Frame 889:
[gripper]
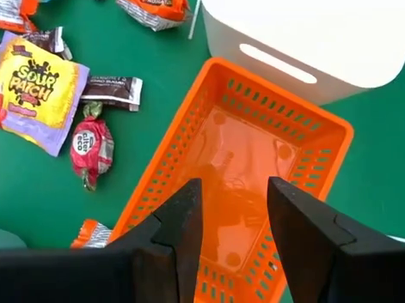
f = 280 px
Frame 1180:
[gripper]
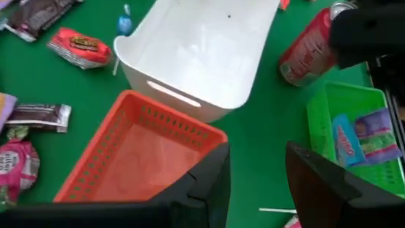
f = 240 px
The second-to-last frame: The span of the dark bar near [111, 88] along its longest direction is 4cm.
